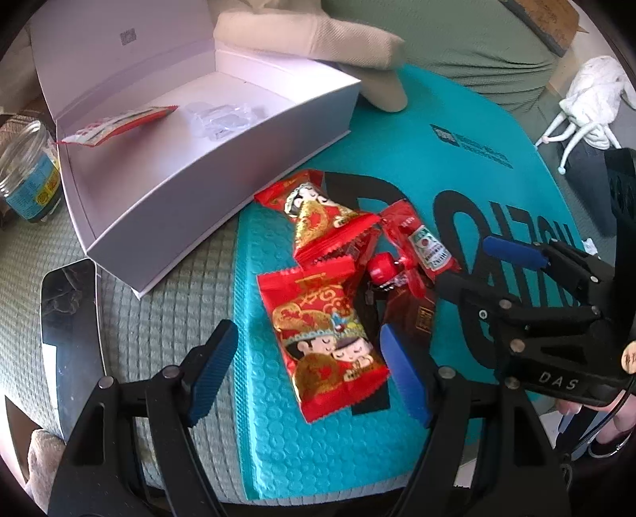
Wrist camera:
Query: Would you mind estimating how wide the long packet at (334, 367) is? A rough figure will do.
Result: Approx. 4 cm
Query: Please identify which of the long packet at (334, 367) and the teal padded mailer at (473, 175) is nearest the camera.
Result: The long packet
